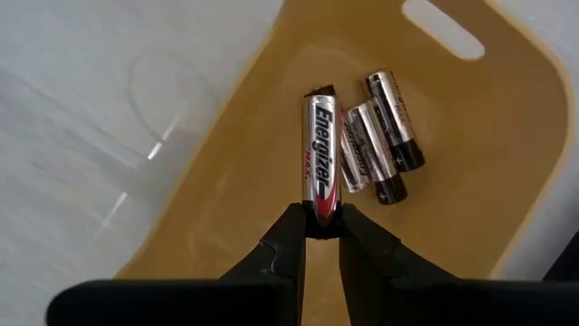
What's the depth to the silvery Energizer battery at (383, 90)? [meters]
0.13 meters
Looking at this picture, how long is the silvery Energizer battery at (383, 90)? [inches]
2 inches
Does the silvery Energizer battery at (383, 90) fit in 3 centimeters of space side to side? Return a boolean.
true
